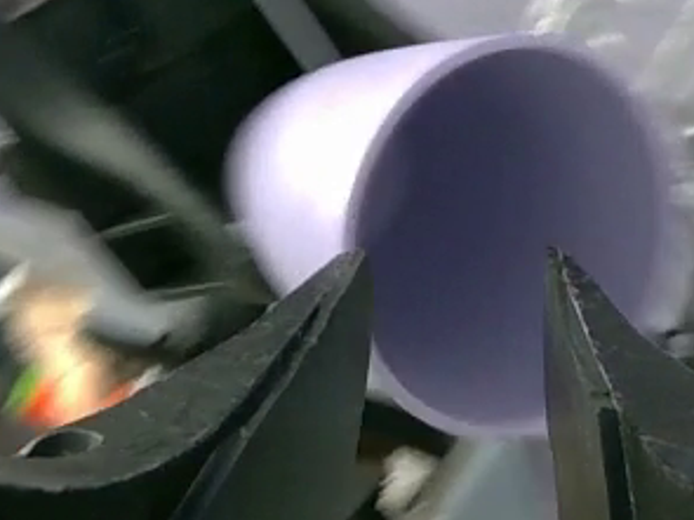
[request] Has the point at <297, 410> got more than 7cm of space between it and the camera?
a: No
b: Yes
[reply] b
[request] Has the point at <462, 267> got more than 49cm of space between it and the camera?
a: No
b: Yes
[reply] a
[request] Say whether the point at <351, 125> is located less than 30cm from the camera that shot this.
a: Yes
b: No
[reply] a
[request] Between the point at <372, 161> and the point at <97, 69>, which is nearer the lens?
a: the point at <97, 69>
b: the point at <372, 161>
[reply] b
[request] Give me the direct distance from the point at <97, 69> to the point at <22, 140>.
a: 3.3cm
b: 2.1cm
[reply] a
